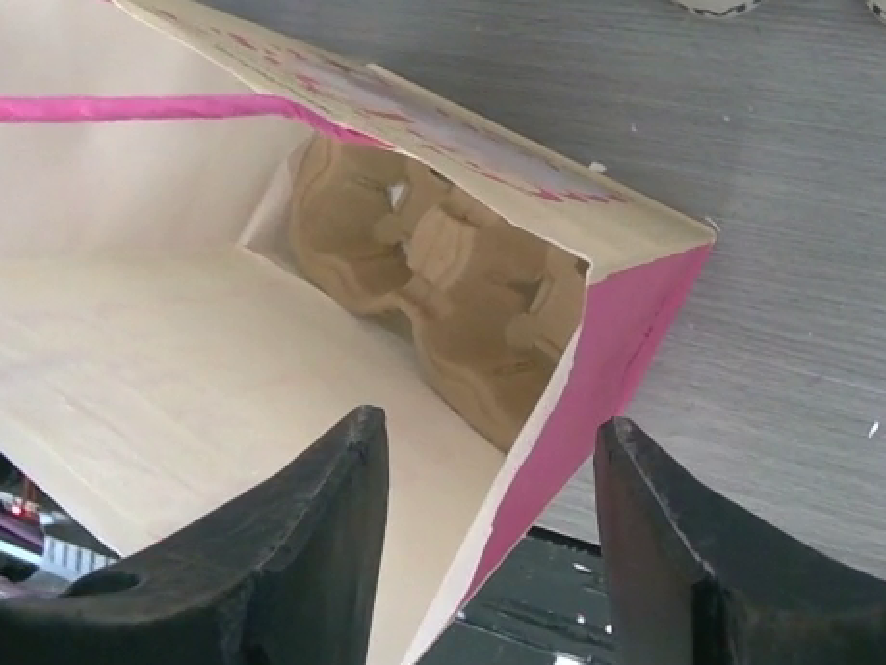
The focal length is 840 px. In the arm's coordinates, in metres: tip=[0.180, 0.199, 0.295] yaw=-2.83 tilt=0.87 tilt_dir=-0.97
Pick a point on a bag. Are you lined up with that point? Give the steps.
Bag: pixel (183, 284)
Where the gripper would land if lowered straight down: (677, 341)
Offset right in the image ≈ -0.186 m
Offset up in the image ≈ 0.028 m
Image right, in the arm's axes = (cos(yaw), sin(yaw)) = (cos(-2.83), sin(-2.83)) = (-0.952, -0.307)
Image up, in the arm's axes = (-sin(yaw), cos(yaw)) = (0.307, -0.952)
Move = offset right × image right + offset up × image up = -0.186 × (-0.952, -0.307) + 0.028 × (0.307, -0.952) = (0.186, 0.030) m
Target = tip + move = (0.180, 0.199) + (0.186, 0.030) = (0.366, 0.229) m
Distance to move = √(0.186² + 0.030²) = 0.188 m
Lined up (within 0.02 m)? 0.188 ≥ 0.02, so no
